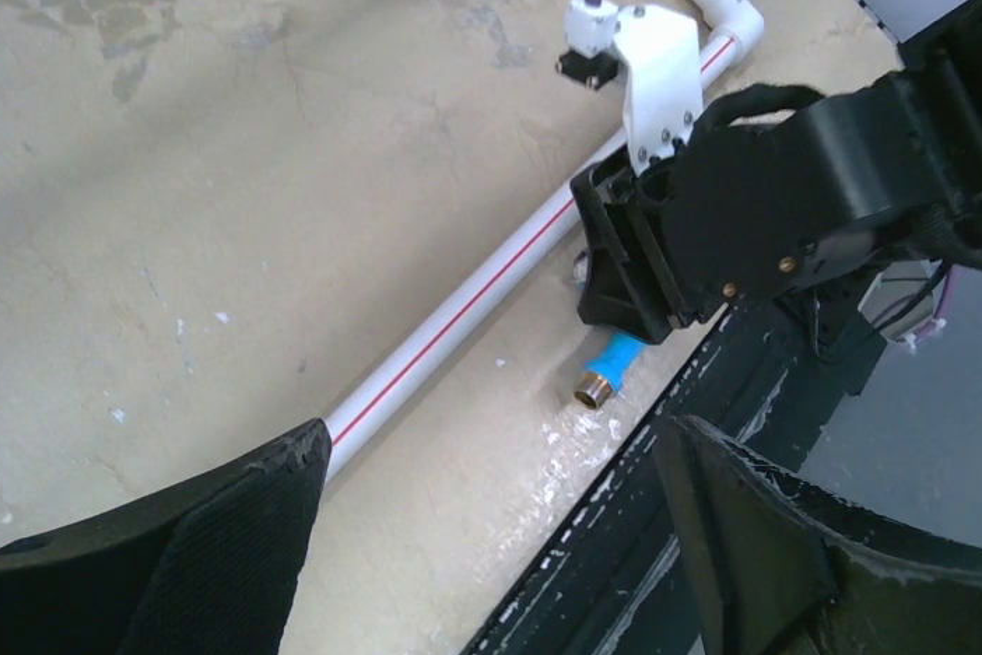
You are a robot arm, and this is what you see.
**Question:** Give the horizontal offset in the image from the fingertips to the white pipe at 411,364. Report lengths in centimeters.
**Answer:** left 6.4 cm

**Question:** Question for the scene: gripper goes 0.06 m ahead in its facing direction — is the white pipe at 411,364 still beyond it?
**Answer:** yes

